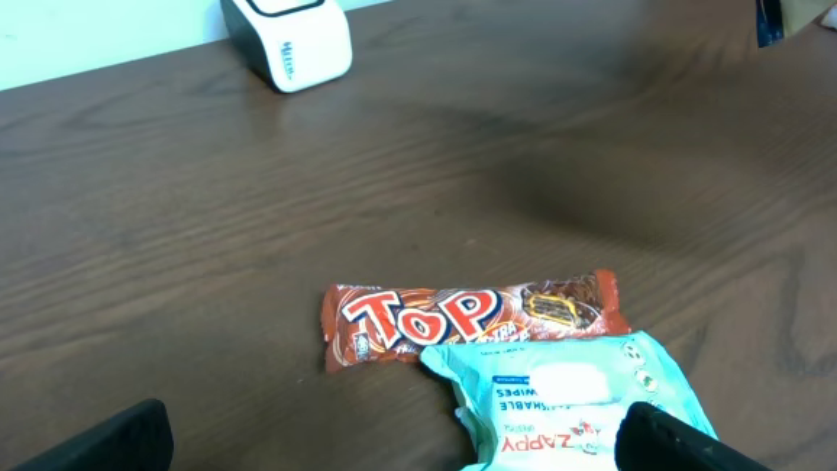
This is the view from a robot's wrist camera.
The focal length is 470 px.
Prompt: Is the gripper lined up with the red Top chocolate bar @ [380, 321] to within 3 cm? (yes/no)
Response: No.

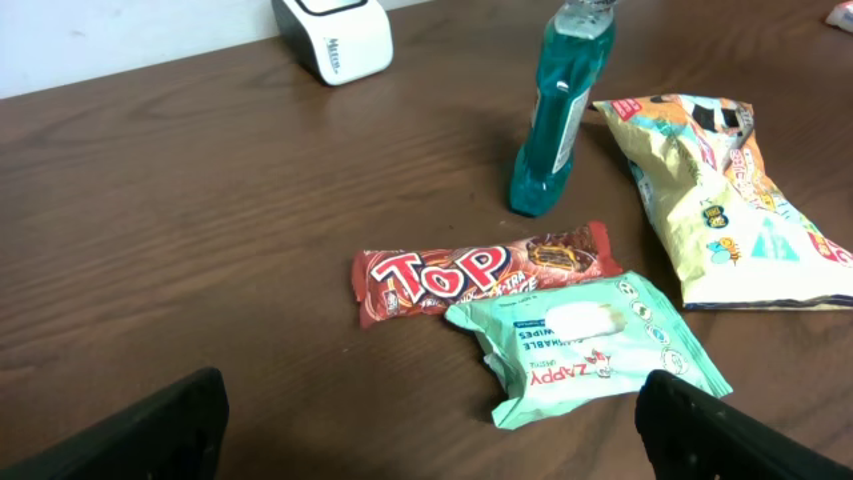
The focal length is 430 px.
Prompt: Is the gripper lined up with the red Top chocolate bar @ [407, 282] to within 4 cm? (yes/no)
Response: No.

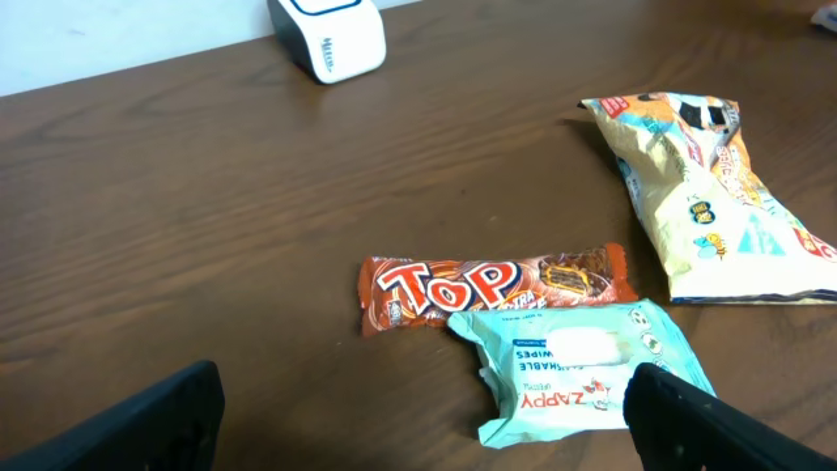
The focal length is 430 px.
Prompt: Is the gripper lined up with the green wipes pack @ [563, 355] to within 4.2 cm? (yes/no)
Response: No.

